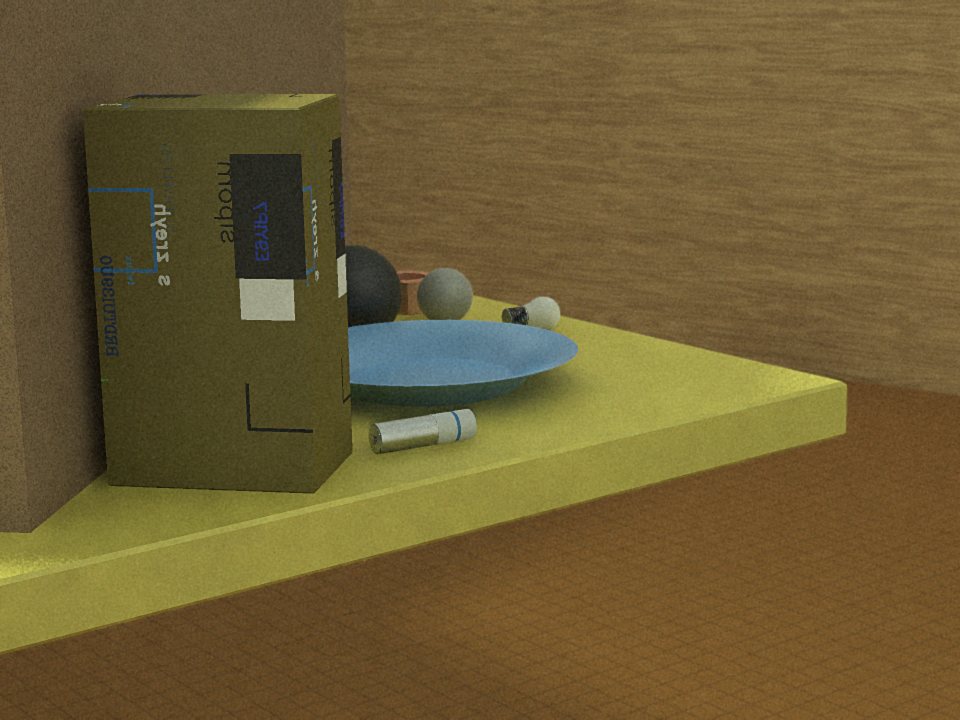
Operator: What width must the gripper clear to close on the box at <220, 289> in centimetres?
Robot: 11.0
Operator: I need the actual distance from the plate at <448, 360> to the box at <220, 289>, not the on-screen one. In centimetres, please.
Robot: 25.7
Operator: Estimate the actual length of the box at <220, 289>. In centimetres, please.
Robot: 17.1
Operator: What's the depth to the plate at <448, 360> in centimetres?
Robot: 104.3
